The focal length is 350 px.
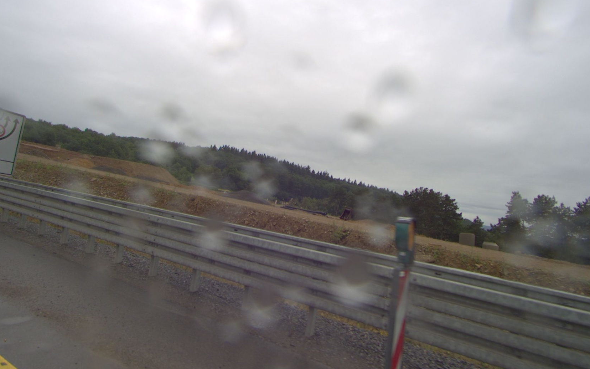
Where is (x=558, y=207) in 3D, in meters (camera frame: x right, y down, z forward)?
(50.53, 4.34, 69.19)

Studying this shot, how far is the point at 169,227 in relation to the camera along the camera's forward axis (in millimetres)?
5527

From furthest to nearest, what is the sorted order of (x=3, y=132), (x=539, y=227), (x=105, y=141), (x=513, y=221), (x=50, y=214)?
(x=513, y=221) > (x=539, y=227) > (x=105, y=141) > (x=3, y=132) > (x=50, y=214)

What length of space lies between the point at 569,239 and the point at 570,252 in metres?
6.27

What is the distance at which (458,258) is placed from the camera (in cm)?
1056

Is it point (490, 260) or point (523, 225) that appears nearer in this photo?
point (490, 260)

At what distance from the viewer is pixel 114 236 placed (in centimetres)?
618

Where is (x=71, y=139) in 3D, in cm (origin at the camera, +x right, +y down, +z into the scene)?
(-795, -152, 1226)

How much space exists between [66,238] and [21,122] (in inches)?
267

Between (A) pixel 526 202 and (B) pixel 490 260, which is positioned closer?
(B) pixel 490 260

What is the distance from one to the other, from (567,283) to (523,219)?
76.6 meters

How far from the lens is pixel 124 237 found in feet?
19.8

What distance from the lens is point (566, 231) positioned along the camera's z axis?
66091mm

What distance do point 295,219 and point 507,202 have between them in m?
77.1

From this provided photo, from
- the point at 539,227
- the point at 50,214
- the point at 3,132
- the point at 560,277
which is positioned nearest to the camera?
the point at 50,214

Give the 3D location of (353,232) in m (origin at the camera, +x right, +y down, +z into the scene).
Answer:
(2.08, 1.68, 12.64)

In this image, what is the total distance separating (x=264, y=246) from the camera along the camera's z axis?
14.7 feet

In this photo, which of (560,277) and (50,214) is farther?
(560,277)

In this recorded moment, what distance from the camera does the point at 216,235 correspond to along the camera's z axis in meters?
4.91

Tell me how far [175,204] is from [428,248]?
11316 mm

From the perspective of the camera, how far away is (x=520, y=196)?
75.2m

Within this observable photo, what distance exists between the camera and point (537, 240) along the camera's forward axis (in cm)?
7096

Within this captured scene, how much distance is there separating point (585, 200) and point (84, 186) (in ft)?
277
